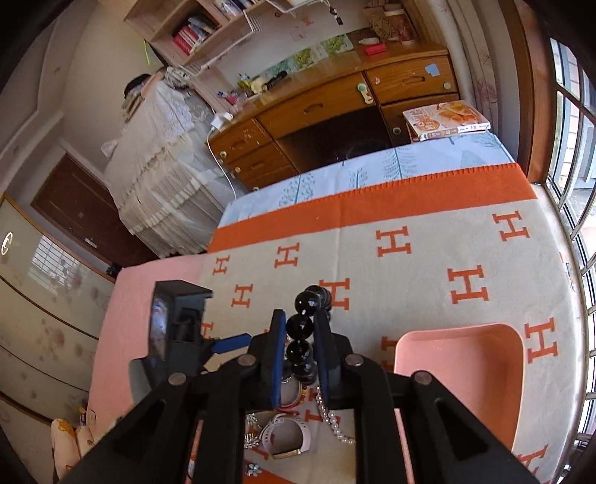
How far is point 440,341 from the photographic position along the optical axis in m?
0.194

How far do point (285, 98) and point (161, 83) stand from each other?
785 millimetres

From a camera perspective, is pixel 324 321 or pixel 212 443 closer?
pixel 212 443

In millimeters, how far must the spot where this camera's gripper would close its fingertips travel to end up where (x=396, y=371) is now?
116

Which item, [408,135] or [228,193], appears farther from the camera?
[228,193]

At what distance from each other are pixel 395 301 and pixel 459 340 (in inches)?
3.62

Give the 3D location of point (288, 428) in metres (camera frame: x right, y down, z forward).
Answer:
(-0.013, 0.217, 0.229)

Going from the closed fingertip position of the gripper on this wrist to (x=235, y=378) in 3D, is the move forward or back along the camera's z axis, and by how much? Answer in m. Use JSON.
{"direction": "back", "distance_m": 0.061}

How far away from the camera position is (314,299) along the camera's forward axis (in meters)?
0.133

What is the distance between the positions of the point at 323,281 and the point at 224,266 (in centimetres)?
24.0

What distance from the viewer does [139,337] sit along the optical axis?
2.672ft

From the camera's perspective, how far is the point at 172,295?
150mm

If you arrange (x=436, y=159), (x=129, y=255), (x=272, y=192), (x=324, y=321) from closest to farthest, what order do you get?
(x=324, y=321) < (x=436, y=159) < (x=272, y=192) < (x=129, y=255)

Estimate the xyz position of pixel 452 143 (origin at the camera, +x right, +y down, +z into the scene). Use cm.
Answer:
(27.7, -20.5, 30.4)

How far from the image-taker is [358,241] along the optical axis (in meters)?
0.319

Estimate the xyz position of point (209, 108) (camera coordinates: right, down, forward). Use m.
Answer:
(-0.530, -0.880, 1.066)

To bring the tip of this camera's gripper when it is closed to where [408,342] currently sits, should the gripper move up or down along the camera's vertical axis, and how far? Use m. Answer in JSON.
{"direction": "down", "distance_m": 0.054}

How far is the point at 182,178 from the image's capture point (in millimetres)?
1130

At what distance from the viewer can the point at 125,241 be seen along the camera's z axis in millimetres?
2494

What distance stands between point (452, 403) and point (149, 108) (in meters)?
1.583

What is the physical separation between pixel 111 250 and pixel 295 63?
9.983 ft

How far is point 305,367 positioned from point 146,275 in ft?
4.150

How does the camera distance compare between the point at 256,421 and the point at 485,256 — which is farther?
the point at 256,421

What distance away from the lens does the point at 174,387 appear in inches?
2.41

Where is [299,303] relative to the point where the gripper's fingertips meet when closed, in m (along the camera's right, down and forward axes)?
(0.000, -0.009, 0.004)

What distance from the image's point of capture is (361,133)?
847 millimetres

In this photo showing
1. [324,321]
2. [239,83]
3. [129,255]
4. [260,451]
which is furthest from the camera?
[129,255]
